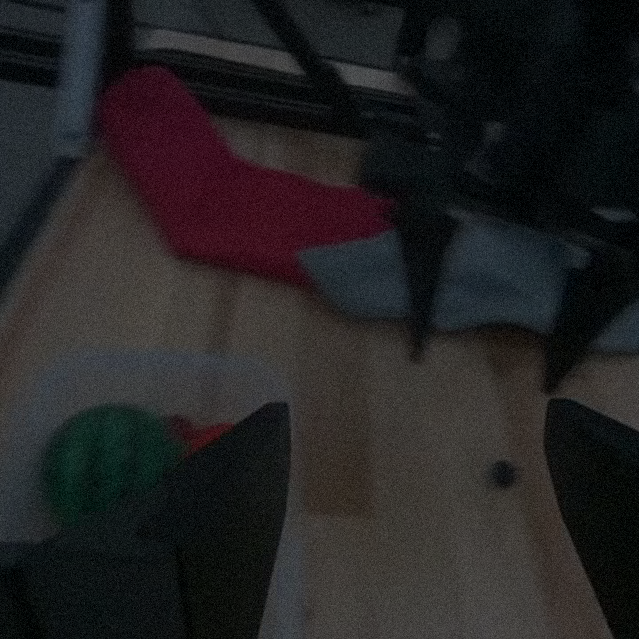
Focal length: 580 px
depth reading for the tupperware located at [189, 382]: 29.5 cm
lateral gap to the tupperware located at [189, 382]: 10.1 cm to the left
